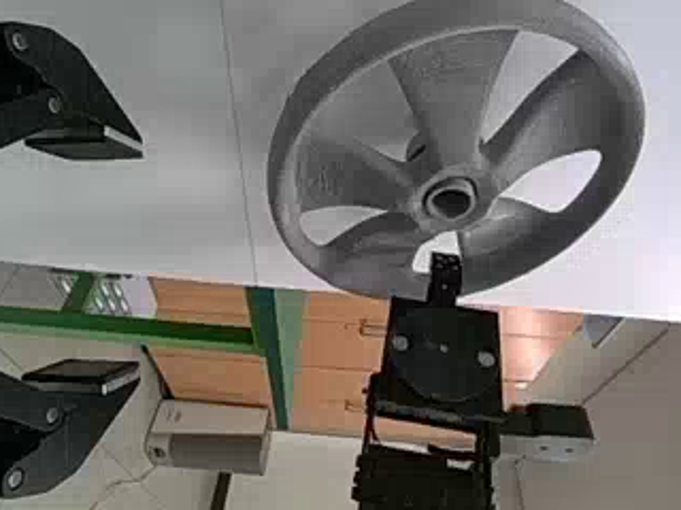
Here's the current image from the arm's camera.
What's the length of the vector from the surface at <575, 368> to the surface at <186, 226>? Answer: about 1979 millimeters
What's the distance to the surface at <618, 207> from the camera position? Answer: about 509 millimeters
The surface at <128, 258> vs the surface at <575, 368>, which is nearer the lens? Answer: the surface at <128, 258>
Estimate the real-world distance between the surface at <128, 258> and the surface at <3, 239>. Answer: about 170 millimeters
